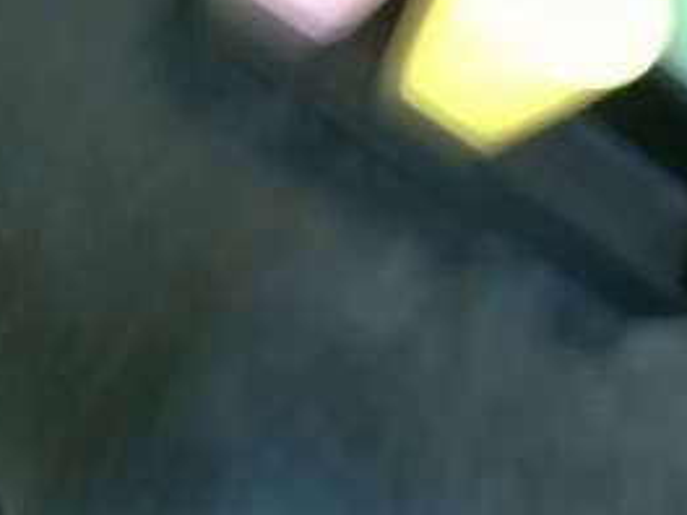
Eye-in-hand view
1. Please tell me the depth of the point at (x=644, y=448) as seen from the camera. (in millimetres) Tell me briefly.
The camera is separated from the point at (x=644, y=448) by 339mm.
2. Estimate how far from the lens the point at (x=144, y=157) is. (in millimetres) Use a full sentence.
From the viewpoint of this photo, the point at (x=144, y=157) is 304mm away.
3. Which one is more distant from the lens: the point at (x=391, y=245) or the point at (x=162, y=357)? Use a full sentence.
Of the point at (x=391, y=245) and the point at (x=162, y=357), the one with the larger depth is the point at (x=391, y=245).
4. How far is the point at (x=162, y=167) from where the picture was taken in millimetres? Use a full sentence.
The distance between the camera and the point at (x=162, y=167) comes out to 305mm.
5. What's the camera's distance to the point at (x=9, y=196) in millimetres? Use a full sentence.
The range from the camera to the point at (x=9, y=196) is 283mm.
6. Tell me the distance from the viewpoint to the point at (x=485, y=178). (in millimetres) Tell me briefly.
The point at (x=485, y=178) lies at roughly 315mm from the camera.
